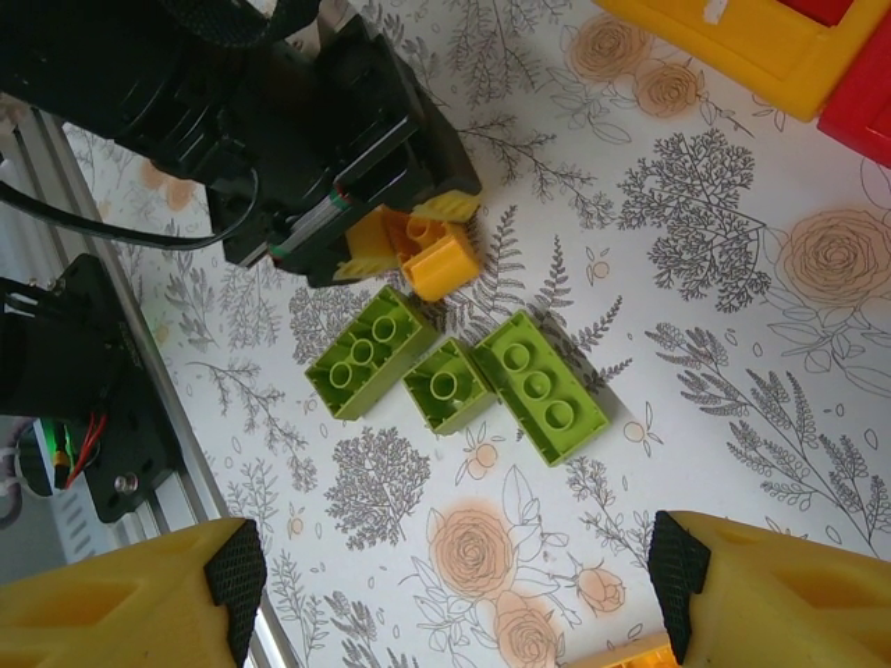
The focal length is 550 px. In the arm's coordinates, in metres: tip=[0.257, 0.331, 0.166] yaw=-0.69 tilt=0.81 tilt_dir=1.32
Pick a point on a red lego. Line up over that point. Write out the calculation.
Red lego: at (855, 118)
Where the gripper would land: (602, 505)
Error right in the image ≈ 0.104 m
Error up in the image ≈ 0.127 m
Image right, in the arm's axes = (cos(yaw), sin(yaw)) = (cos(-0.69), sin(-0.69)) = (0.771, -0.637)
Image up, in the arm's axes = (-sin(yaw), cos(yaw)) = (0.637, 0.771)
Move = error right * image right + error up * image up = 0.104 * (0.771, -0.637) + 0.127 * (0.637, 0.771) = (0.161, 0.032) m
Target = tip + move = (0.257, 0.331) + (0.161, 0.032) = (0.418, 0.363) m
Distance to move = sqrt(0.161^2 + 0.032^2) = 0.164 m
Lined up before moving (within 0.02 m)? 0.164 >= 0.02, so no
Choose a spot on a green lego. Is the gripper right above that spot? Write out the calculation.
Green lego: at (379, 347)
Where the gripper would land: (602, 505)
Error right in the image ≈ -0.095 m
Error up in the image ≈ 0.074 m
Image right, in the arm's axes = (cos(yaw), sin(yaw)) = (cos(-0.69), sin(-0.69)) = (0.771, -0.637)
Image up, in the arm's axes = (-sin(yaw), cos(yaw)) = (0.637, 0.771)
Move = error right * image right + error up * image up = -0.095 * (0.771, -0.637) + 0.074 * (0.637, 0.771) = (-0.026, 0.118) m
Target = tip + move = (0.257, 0.331) + (-0.026, 0.118) = (0.231, 0.449) m
Distance to move = sqrt((-0.026)^2 + 0.118^2) = 0.121 m
Lined up (within 0.02 m)? 0.121 >= 0.02, so no
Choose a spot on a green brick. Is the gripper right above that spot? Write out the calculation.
Green brick: at (533, 382)
Where the gripper would land: (602, 505)
Error right in the image ≈ -0.024 m
Error up in the image ≈ 0.053 m
Image right, in the arm's axes = (cos(yaw), sin(yaw)) = (cos(-0.69), sin(-0.69)) = (0.771, -0.637)
Image up, in the arm's axes = (-sin(yaw), cos(yaw)) = (0.637, 0.771)
Move = error right * image right + error up * image up = -0.024 * (0.771, -0.637) + 0.053 * (0.637, 0.771) = (0.015, 0.056) m
Target = tip + move = (0.257, 0.331) + (0.015, 0.056) = (0.272, 0.387) m
Distance to move = sqrt(0.015^2 + 0.056^2) = 0.058 m
Lined up (within 0.02 m)? 0.058 >= 0.02, so no
